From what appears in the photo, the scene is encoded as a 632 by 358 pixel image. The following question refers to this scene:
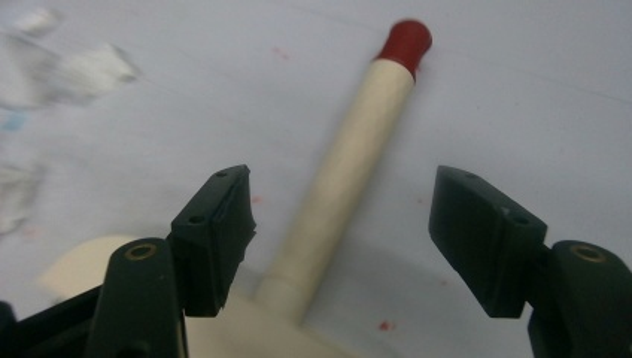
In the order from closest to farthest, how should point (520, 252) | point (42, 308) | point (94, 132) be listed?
1. point (520, 252)
2. point (42, 308)
3. point (94, 132)

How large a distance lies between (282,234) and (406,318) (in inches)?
2.44

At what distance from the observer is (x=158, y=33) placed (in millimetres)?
181

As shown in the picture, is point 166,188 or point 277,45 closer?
point 166,188

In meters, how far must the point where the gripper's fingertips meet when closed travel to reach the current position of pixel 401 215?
0.05

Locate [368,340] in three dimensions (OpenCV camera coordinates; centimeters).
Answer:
(2.1, 6.5, 12.9)

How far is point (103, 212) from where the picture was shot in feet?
0.48

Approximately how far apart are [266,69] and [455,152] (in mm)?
106

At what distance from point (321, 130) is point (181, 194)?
0.239 feet

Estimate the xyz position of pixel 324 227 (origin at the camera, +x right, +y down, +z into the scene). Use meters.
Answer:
(0.004, 0.021, 0.139)

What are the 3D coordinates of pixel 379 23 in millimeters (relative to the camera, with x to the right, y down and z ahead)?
(36, -88, 182)

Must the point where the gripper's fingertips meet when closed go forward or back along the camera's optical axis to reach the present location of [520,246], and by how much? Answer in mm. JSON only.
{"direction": "back", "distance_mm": 44}

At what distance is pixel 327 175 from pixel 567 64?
0.478 feet

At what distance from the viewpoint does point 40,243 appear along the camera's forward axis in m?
0.14

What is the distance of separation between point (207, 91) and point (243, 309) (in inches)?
4.30

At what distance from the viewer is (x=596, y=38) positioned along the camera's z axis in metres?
0.18

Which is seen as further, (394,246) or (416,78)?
(416,78)

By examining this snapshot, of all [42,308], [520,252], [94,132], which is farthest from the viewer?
[94,132]

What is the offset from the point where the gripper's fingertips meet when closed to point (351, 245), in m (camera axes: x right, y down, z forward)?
(0.007, 0.023, 0.030)

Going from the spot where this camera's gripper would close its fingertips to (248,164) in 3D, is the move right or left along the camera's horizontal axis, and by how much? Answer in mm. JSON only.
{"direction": "left", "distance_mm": 41}

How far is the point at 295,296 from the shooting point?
0.418ft

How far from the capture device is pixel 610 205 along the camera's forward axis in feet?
0.48

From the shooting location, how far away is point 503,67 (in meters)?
0.17

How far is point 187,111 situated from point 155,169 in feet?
0.11

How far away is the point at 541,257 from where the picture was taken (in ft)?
0.22

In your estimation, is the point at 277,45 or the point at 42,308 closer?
the point at 42,308

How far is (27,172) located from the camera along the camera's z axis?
0.15 m
